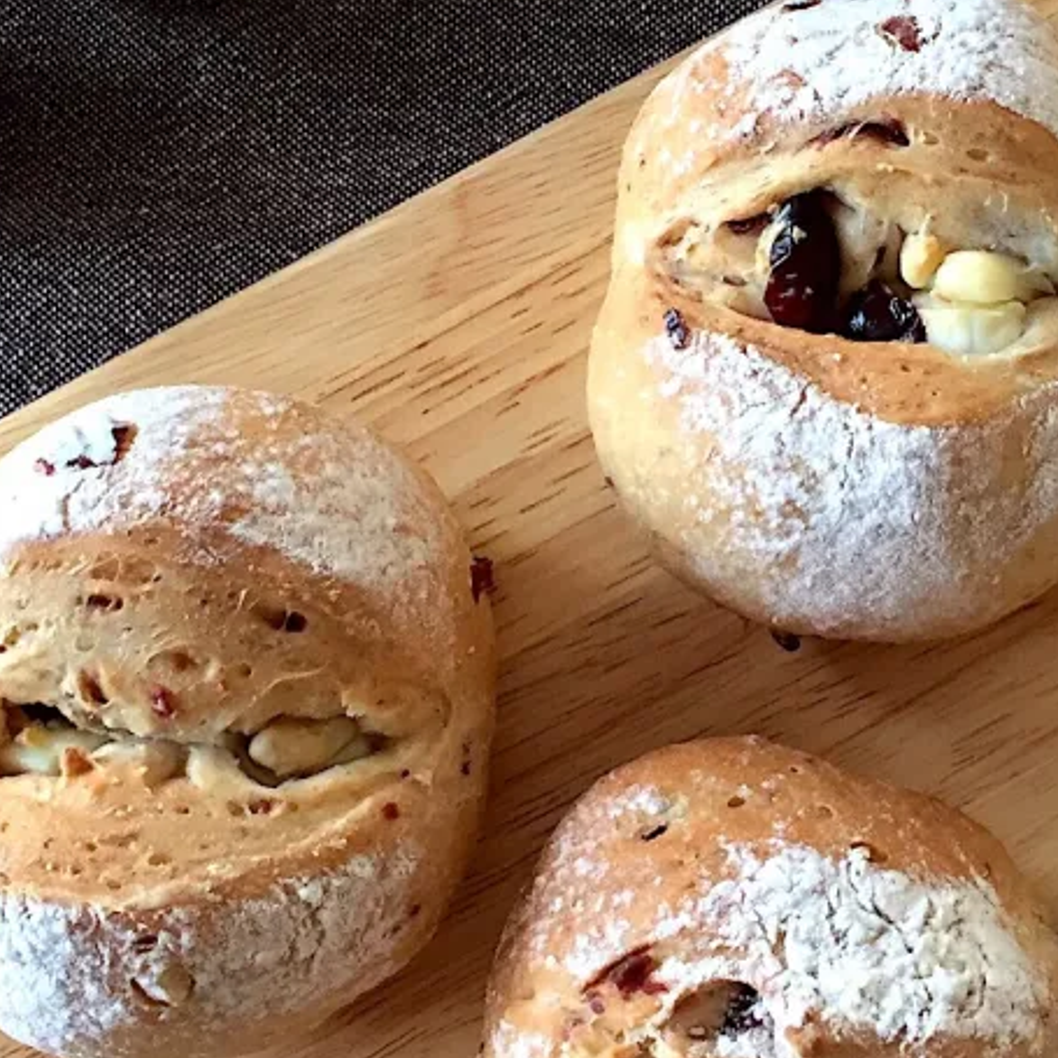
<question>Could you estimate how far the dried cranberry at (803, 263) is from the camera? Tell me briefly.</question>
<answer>The range from the camera to the dried cranberry at (803, 263) is 38.0 centimetres.</answer>
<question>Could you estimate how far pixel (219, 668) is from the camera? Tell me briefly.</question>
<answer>The range from the camera to pixel (219, 668) is 37.7 centimetres.</answer>
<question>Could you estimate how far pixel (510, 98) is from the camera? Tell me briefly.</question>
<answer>The range from the camera to pixel (510, 98) is 47.3 centimetres.</answer>
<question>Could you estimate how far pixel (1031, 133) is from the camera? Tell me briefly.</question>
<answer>The range from the camera to pixel (1031, 133) is 38.1 centimetres.</answer>
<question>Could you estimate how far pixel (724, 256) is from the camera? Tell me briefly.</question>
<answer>The range from the camera to pixel (724, 256) is 38.5 centimetres.</answer>
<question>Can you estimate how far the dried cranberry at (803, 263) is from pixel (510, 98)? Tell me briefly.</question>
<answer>Pixel (510, 98) and the dried cranberry at (803, 263) sit about 10.6 centimetres from each other.</answer>
